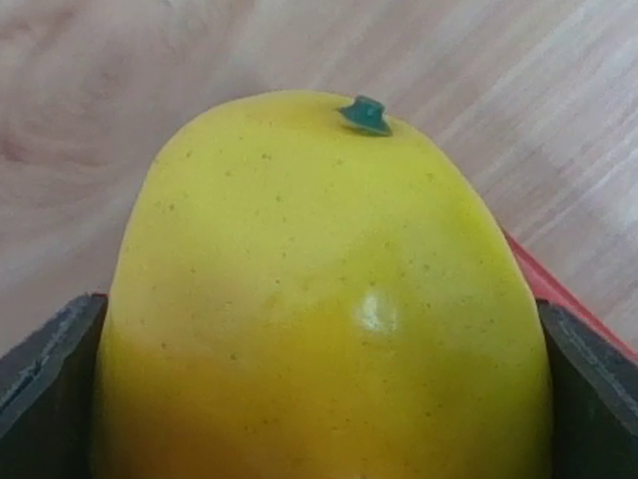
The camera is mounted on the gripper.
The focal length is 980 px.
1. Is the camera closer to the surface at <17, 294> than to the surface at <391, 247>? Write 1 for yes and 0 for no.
0
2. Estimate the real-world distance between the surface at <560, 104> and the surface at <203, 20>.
101 mm
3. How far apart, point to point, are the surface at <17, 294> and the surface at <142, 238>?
170 mm
